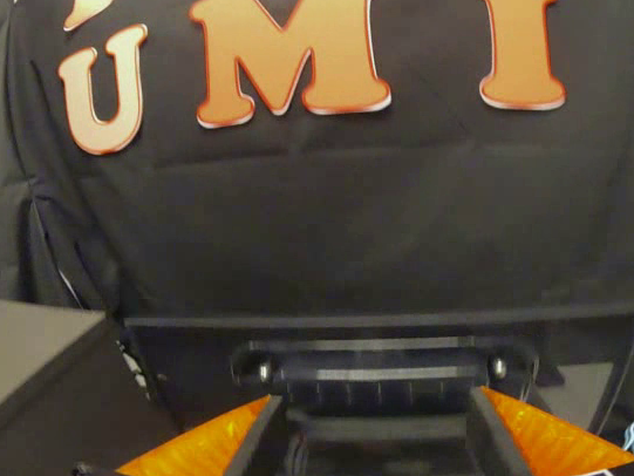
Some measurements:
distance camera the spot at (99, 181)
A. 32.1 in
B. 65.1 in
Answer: A
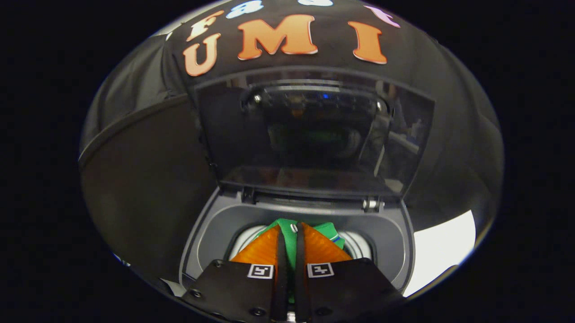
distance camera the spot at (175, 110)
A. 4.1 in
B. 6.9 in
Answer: B
